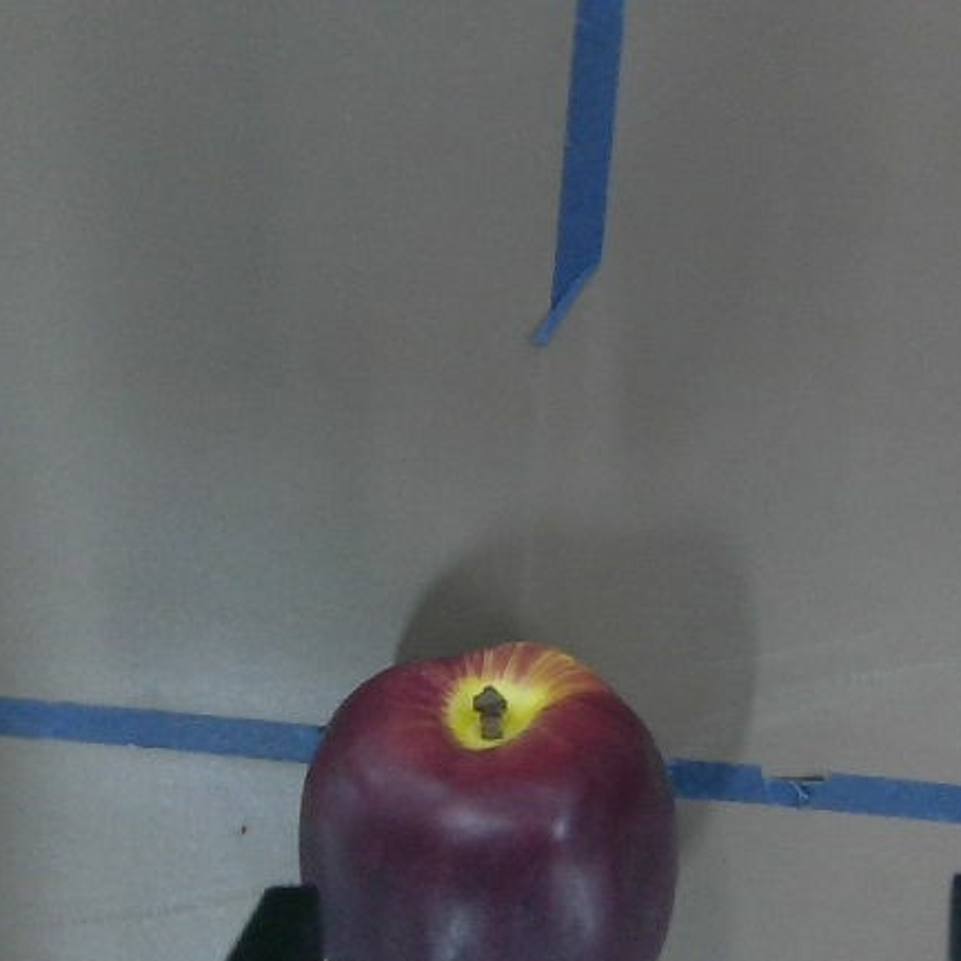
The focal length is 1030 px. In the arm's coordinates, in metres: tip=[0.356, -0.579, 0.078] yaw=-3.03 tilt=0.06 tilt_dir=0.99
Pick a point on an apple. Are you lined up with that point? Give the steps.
Apple: at (491, 811)
Going straight down, the gripper lands at: (624, 828)
Gap right in the picture ≈ -0.024 m
Gap up in the picture ≈ 0.006 m
Picture right, in the arm's axes = (cos(yaw), sin(yaw)) = (cos(-3.03), sin(-3.03)) = (-0.994, -0.111)
Picture up, in the arm's axes = (-sin(yaw), cos(yaw)) = (0.111, -0.994)
Move = gap right × picture right + gap up × picture up = -0.024 × (-0.994, -0.111) + 0.006 × (0.111, -0.994) = (0.025, -0.003) m
Goal = tip + move = (0.356, -0.579) + (0.025, -0.003) = (0.381, -0.582) m
Length of the move = √(0.025² + (-0.003)²) = 0.025 m
Lined up (within 0.02 m)? 0.025 ≥ 0.02, so no
